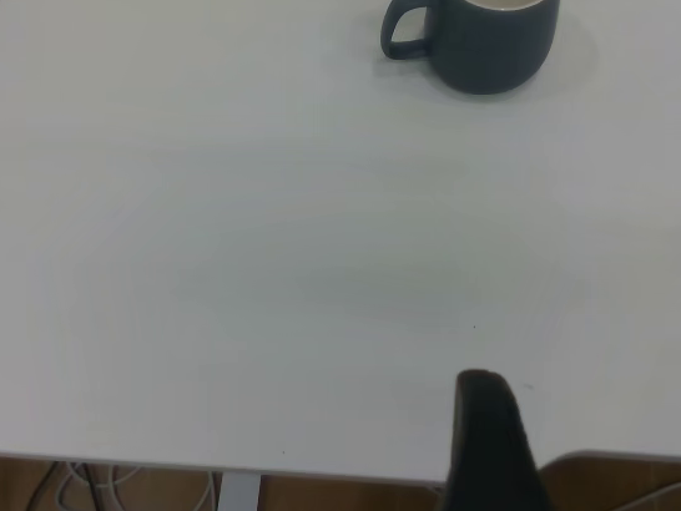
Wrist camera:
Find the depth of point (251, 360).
Close to 48.7 centimetres.
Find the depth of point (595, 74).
Close to 57.2 centimetres.
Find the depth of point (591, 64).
Close to 57.6 centimetres.
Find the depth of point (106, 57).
Close to 59.4 centimetres.
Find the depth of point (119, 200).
Close to 54.0 centimetres.
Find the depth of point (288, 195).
Close to 53.7 centimetres.
